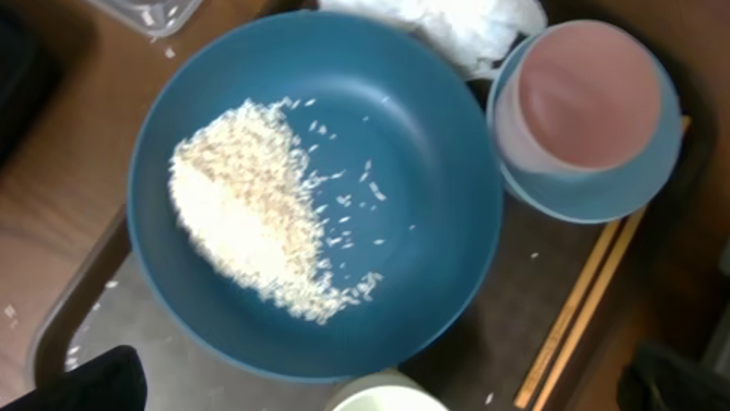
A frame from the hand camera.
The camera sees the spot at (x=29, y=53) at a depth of 26.5 centimetres.
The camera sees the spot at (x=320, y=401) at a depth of 30.4 centimetres.
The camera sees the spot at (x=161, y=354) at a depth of 29.7 centimetres.
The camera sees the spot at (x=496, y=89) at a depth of 28.1 centimetres.
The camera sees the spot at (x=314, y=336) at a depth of 29.3 centimetres.
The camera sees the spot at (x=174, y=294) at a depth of 26.1 centimetres.
